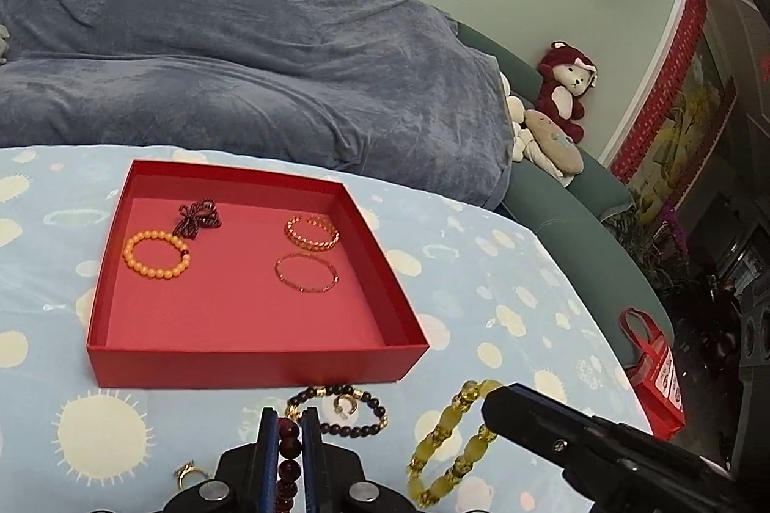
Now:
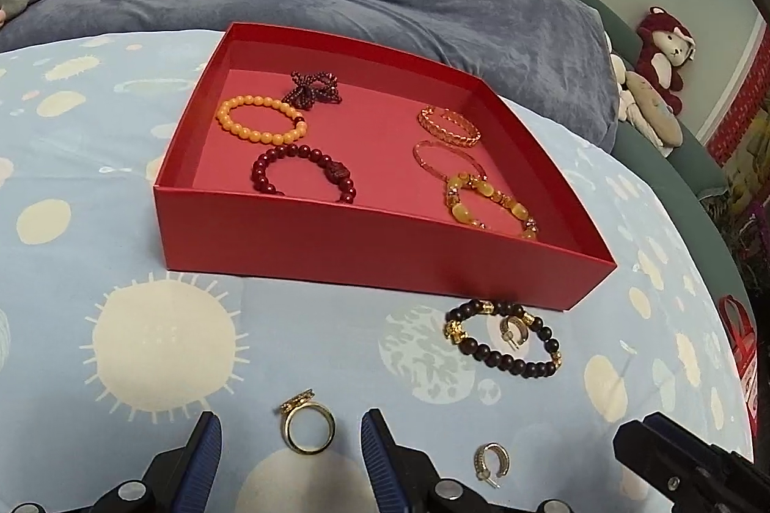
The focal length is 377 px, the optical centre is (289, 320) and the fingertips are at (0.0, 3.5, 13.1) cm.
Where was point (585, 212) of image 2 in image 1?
[409, 307]
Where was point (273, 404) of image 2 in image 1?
[171, 470]
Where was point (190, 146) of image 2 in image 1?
[106, 296]
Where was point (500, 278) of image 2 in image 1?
[331, 370]
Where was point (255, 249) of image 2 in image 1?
[152, 375]
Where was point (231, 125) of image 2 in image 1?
[134, 263]
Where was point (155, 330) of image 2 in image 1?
[96, 429]
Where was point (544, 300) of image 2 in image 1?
[376, 377]
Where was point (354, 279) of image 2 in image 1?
[222, 385]
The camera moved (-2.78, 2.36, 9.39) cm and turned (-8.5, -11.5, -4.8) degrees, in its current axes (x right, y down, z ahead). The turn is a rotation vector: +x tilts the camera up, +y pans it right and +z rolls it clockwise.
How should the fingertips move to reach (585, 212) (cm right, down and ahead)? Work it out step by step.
Same point in image 1: (409, 307)
Lens distortion: too large to triangulate
Depth ~ 17.4 cm
Right of the camera ~ 18.5 cm
Down from the camera ~ -6.7 cm
From the fingertips = (right, down, depth) - fingertips = (18.5, -6.7, 17.4) - (0.0, 3.5, 13.1) = (18.5, -10.2, 4.3) cm
Would the fingertips close on that exact spot? no
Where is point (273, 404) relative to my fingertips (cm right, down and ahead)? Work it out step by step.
Same point in image 1: (171, 470)
Lens distortion: too large to triangulate
Depth ~ 14.0 cm
Right of the camera = (x - centre x) * depth / focal length = (273 - 289) * 14.0 / 377 = -0.6 cm
Down from the camera = (y - centre y) * depth / focal length = (404 - 320) * 14.0 / 377 = 3.1 cm
From the fingertips = (right, down, depth) - fingertips = (-0.6, 3.1, 14.0) - (0.0, 3.5, 13.1) = (-0.6, -0.4, 0.9) cm
Would the fingertips close on that exact spot? maybe
